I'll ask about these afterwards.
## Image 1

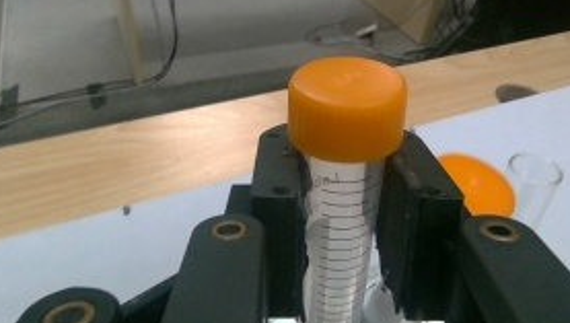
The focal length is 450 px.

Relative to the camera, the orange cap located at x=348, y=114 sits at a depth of 81 mm.
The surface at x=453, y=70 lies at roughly 429 mm from the camera.
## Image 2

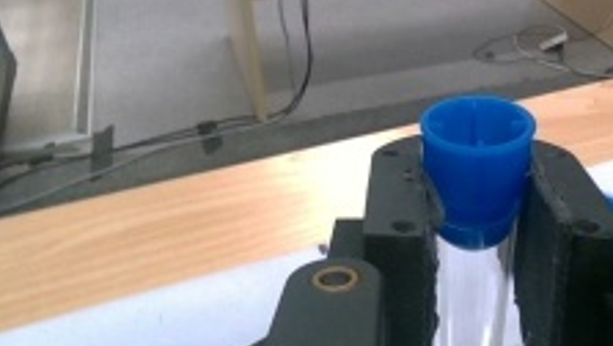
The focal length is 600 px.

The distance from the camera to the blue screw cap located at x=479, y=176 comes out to 94 mm.
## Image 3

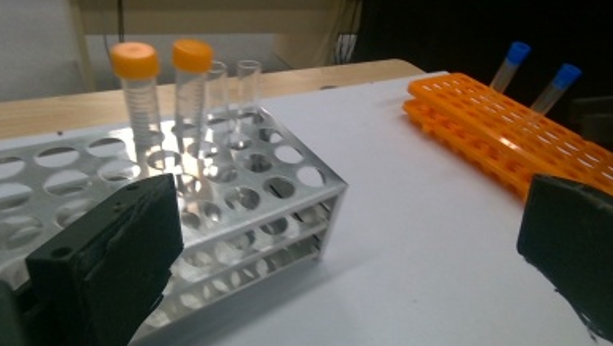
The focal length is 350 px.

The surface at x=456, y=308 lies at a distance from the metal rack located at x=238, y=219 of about 173 mm.
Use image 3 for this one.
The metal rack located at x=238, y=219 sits 172 mm from the camera.
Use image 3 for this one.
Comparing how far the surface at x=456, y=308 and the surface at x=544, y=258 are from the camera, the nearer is the surface at x=544, y=258.
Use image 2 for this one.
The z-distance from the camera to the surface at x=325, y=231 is 313 mm.
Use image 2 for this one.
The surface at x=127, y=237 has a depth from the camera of 327 mm.
